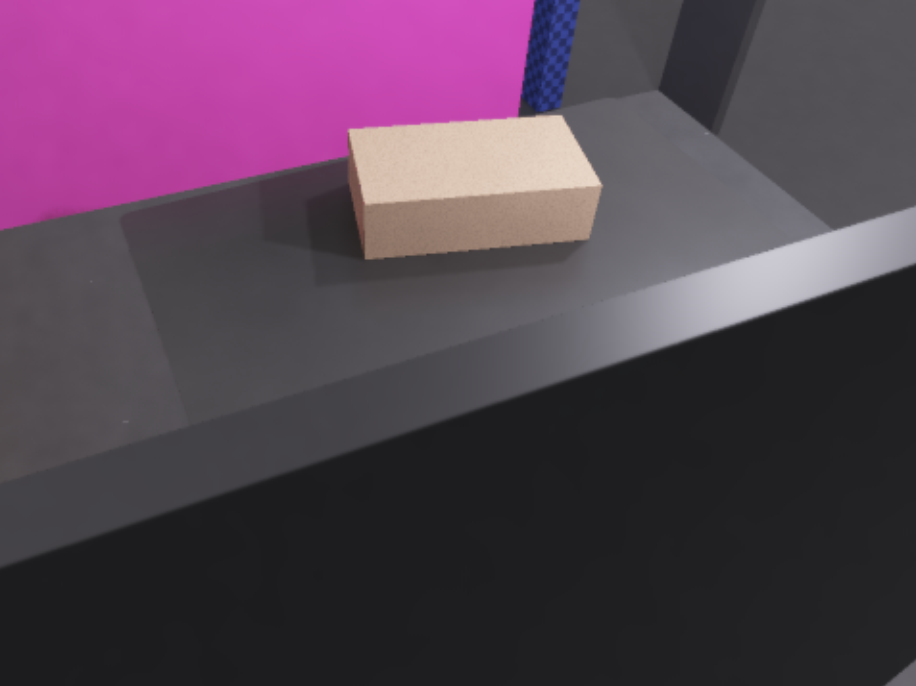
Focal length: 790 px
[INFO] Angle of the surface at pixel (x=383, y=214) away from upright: 0 deg
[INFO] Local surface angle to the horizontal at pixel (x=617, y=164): 0 deg
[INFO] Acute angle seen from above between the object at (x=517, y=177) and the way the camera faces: 73 deg
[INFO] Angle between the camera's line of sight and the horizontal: 47 deg
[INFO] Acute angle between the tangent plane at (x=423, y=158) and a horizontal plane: 0 deg
